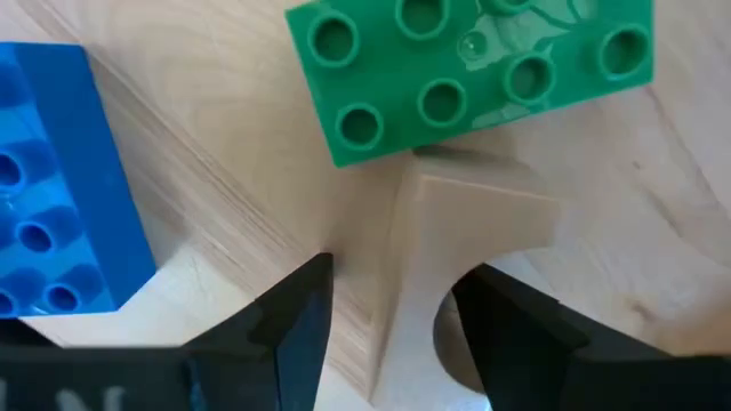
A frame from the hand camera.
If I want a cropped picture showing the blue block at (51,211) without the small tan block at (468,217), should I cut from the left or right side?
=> Right
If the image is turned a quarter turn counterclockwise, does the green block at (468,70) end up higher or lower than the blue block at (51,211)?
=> Higher
